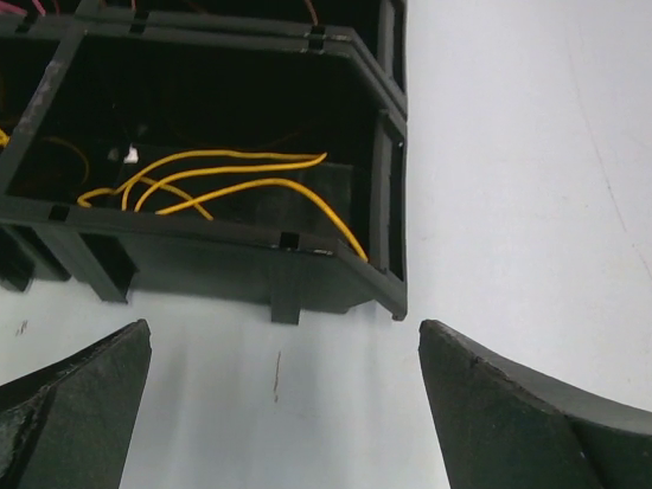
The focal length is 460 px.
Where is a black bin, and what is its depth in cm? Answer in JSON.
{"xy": [136, 96], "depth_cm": 25.9}
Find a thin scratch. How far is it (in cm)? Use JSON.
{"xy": [279, 351], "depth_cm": 23.4}
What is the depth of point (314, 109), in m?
0.253
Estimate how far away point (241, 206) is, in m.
0.272
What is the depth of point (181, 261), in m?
0.200
